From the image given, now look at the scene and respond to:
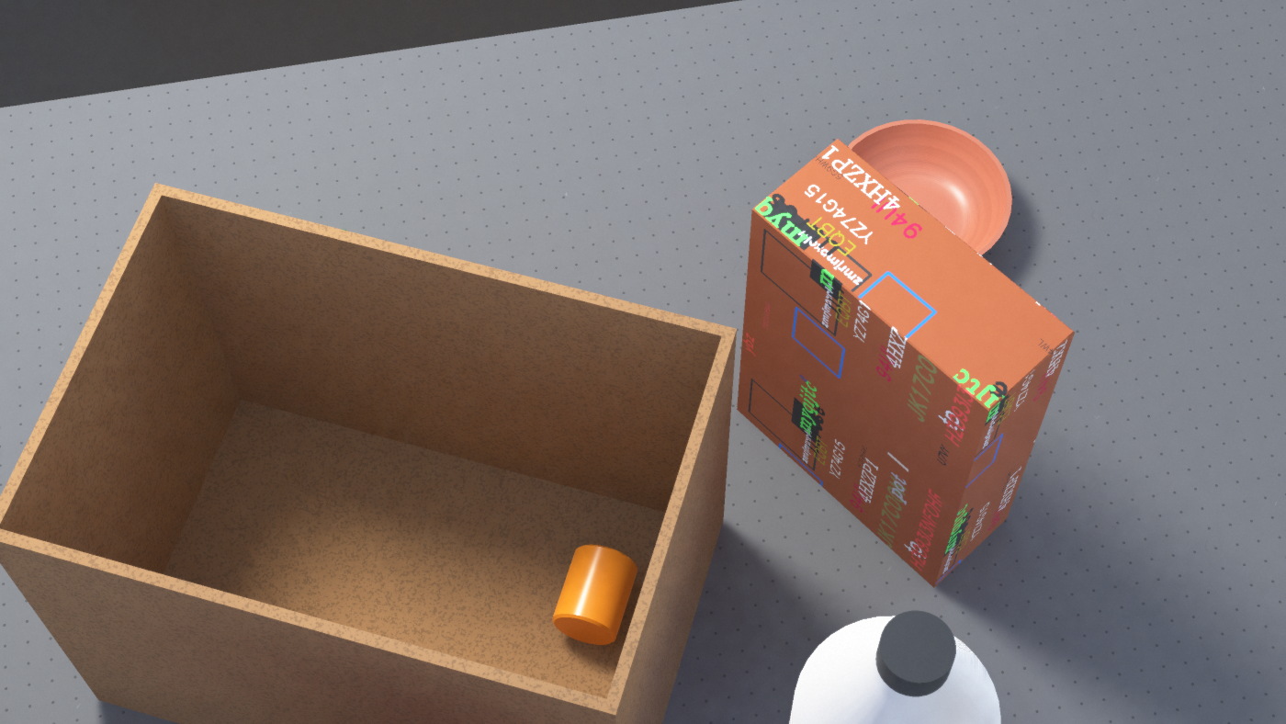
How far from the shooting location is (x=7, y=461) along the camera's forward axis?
1.175 meters

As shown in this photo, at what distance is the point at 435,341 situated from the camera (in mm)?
1051

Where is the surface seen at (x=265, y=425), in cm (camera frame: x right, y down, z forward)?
(-22.2, 3.7, 118.2)

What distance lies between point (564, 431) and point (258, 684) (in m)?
0.220

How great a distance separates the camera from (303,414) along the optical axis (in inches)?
46.58

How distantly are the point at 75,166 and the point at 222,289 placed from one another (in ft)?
0.848

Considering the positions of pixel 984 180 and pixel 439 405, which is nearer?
pixel 439 405

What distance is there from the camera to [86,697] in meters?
1.105

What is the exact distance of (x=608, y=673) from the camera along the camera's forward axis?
3.630ft

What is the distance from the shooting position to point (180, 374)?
1.086 m

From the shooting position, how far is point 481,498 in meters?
1.158

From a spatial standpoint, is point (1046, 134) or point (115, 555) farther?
point (1046, 134)

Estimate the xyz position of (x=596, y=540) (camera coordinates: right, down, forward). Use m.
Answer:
(-0.026, 0.102, 1.145)

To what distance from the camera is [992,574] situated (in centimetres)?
113.7

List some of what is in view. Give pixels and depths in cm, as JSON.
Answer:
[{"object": "box", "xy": [892, 360], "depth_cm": 98.8}]

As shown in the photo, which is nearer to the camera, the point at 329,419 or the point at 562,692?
the point at 562,692

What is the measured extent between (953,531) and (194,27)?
154.2cm

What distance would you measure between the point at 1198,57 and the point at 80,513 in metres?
0.763
